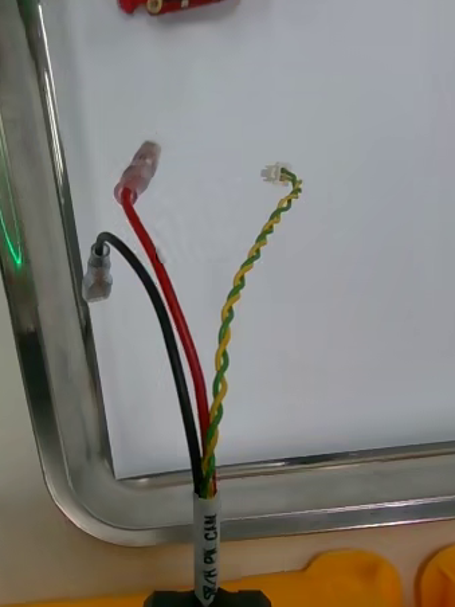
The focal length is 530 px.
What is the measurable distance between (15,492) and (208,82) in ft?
0.682

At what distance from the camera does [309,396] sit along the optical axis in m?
0.243

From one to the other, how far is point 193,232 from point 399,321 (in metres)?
0.099

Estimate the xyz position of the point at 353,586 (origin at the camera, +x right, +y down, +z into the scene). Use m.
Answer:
(0.060, 0.133, 0.240)

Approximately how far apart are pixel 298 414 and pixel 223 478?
47mm

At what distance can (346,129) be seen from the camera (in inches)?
8.90

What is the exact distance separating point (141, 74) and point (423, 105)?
116 mm

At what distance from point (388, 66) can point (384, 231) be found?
65 millimetres

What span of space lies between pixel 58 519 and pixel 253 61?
22.7 cm

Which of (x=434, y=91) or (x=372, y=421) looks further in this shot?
(x=372, y=421)

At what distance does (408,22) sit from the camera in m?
0.221

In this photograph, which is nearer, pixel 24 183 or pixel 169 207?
pixel 24 183

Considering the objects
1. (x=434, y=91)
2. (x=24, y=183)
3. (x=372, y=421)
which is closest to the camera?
(x=24, y=183)

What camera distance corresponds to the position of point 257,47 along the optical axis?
8.69 inches

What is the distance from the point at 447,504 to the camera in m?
0.221

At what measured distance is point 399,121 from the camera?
0.226m

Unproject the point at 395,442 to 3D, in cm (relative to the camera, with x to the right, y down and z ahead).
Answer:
(7.9, 6.6, 24.7)

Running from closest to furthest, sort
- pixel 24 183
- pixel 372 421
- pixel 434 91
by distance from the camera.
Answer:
pixel 24 183 → pixel 434 91 → pixel 372 421

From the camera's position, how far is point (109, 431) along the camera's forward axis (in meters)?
0.244

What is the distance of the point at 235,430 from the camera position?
0.245 meters

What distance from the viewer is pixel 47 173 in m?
0.217

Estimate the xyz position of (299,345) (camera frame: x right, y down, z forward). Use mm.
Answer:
(32, 19, 239)

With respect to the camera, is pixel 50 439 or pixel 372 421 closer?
pixel 50 439
